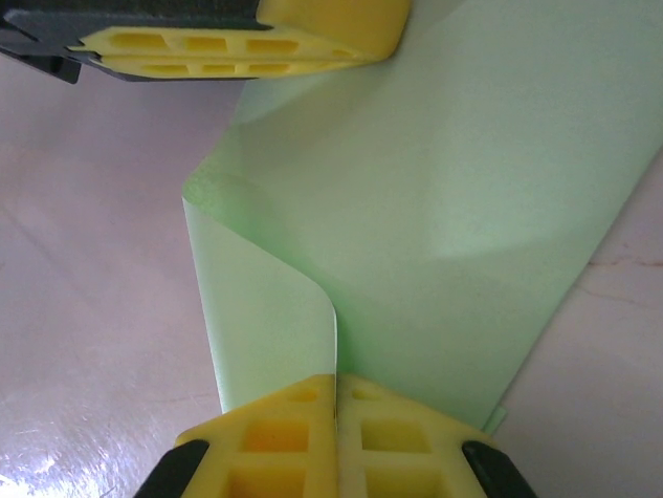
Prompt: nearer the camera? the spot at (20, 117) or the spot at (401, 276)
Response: spot at (401, 276)

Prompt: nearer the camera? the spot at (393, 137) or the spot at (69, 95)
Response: spot at (393, 137)

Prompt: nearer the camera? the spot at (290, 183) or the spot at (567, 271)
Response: spot at (567, 271)

